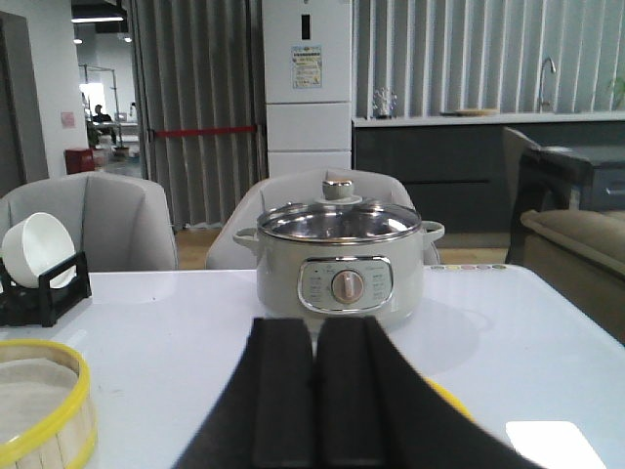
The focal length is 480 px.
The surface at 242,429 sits 0.075 m from the camera.
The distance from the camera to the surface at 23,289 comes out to 0.724 m.
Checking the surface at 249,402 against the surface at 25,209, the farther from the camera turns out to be the surface at 25,209.
